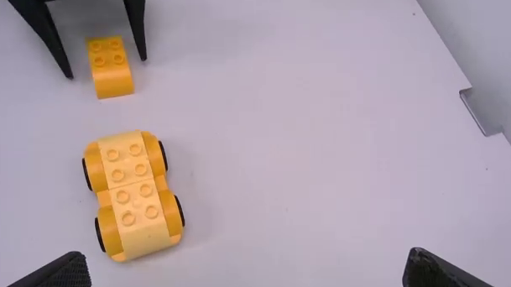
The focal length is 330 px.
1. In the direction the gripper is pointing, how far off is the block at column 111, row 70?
21.3 centimeters.
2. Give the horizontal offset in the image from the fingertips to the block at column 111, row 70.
Left by 11.6 centimeters.
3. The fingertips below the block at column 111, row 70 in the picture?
Yes.
